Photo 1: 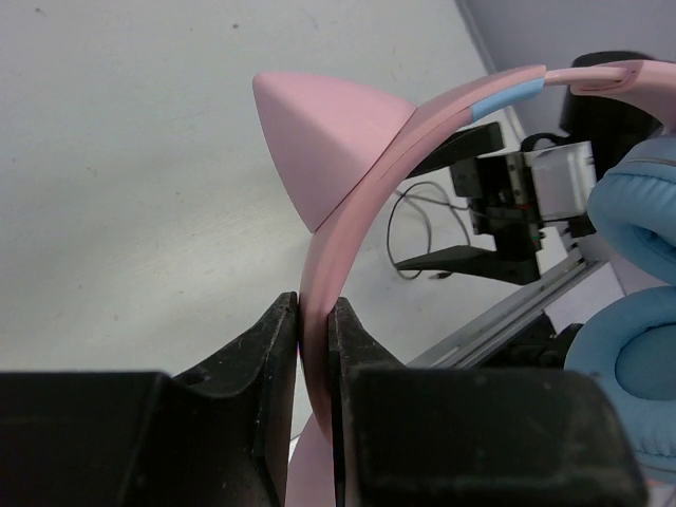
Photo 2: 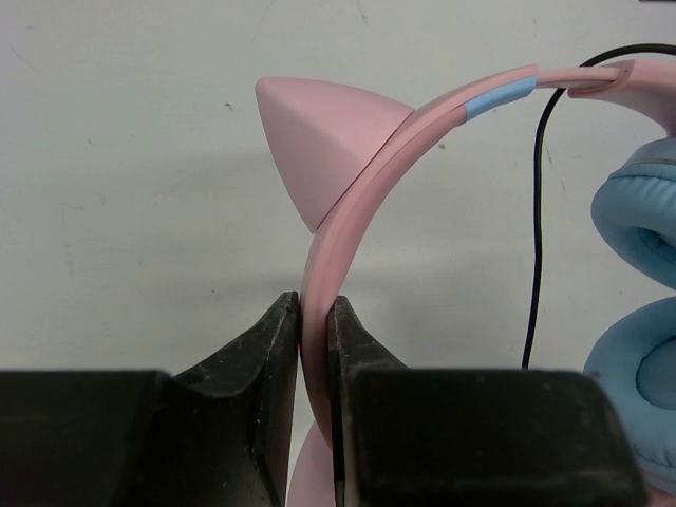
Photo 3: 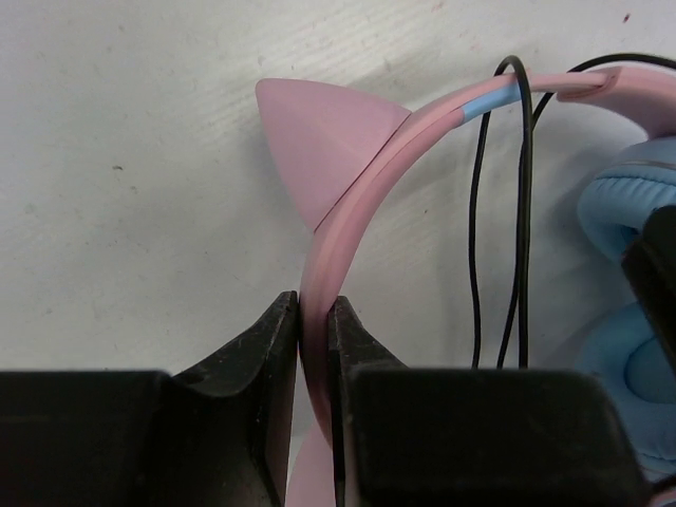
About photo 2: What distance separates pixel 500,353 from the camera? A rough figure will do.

0.36 m

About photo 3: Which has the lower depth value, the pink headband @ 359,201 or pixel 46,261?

the pink headband @ 359,201

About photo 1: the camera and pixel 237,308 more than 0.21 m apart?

yes

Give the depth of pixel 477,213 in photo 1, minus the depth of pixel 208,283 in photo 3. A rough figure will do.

0.21 m

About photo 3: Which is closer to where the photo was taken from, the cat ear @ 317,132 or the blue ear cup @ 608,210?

the cat ear

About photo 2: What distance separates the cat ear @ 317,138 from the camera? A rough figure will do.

0.12 m

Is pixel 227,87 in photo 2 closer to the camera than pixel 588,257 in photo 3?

no

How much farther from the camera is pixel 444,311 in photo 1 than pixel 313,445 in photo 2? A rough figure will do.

0.40 m

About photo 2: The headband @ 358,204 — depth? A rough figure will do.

0.12 m

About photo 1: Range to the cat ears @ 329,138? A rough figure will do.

0.12 m

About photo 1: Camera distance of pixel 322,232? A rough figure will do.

0.13 m

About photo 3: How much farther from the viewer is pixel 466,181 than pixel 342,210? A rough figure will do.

0.06 m

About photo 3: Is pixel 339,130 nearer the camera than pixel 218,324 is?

yes

